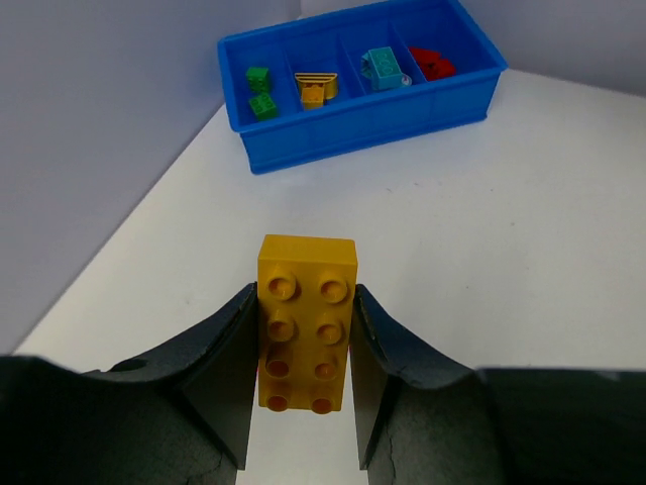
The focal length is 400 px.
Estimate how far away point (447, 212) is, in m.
0.48
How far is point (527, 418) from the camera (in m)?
0.03
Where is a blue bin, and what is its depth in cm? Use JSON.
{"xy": [328, 42], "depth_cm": 59.3}
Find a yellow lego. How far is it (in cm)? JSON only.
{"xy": [306, 273], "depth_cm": 12.4}
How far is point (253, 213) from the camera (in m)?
0.50
